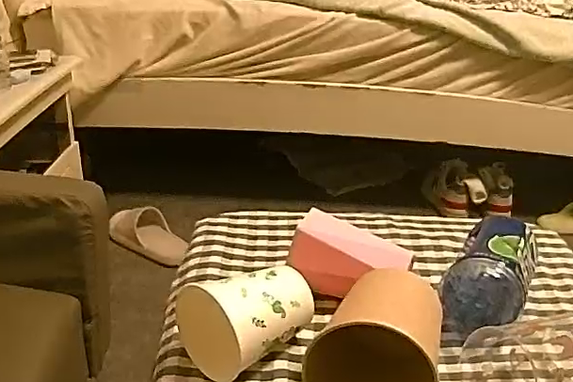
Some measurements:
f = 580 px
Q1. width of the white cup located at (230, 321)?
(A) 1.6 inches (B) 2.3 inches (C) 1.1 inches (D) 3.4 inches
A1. (B)

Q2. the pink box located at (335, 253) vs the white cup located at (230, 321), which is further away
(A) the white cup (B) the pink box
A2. (B)

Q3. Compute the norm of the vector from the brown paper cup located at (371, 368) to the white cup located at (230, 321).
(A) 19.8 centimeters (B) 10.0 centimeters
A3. (B)

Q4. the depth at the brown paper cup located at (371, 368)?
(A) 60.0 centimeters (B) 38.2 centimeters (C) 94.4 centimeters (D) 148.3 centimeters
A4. (B)

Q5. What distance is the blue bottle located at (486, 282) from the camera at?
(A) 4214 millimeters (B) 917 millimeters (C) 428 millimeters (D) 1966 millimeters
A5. (C)

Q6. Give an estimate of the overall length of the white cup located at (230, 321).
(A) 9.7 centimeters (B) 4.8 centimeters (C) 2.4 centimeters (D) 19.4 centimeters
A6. (A)

